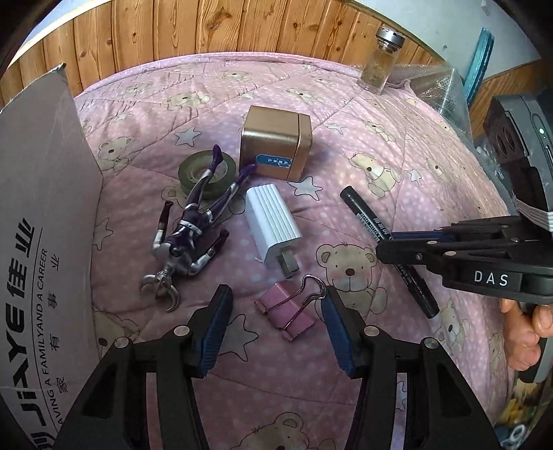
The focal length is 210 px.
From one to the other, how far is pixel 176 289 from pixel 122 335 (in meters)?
0.049

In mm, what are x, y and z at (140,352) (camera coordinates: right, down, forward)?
(-55, 47, 63)

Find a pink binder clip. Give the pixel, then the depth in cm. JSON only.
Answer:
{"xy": [287, 313], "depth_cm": 12.0}

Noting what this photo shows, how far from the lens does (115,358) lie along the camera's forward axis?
0.052 meters

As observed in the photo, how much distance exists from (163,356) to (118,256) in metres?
0.094

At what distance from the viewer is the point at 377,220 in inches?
6.26

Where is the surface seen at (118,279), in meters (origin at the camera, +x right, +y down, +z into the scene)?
(-0.105, 0.029, 0.110)

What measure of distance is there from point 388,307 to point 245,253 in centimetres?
11.1

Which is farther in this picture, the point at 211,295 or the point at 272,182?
the point at 272,182

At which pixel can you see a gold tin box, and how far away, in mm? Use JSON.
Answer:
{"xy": [277, 141], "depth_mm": 141}

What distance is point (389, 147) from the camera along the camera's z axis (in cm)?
24.8

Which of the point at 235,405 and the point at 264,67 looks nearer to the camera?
the point at 235,405

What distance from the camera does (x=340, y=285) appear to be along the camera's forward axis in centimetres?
13.8

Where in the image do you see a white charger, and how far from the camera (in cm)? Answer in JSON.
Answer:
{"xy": [273, 222], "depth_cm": 12.2}

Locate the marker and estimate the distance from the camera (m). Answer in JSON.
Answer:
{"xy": [365, 218], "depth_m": 0.162}

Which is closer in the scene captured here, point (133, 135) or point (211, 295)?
point (211, 295)

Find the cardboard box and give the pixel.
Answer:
(41, 208)

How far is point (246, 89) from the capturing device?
0.263m

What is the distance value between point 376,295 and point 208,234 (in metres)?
0.127

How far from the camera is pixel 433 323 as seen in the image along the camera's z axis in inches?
5.20

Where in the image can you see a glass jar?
(378, 58)

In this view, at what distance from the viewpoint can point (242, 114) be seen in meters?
0.221

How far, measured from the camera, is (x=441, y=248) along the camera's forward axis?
0.320 ft
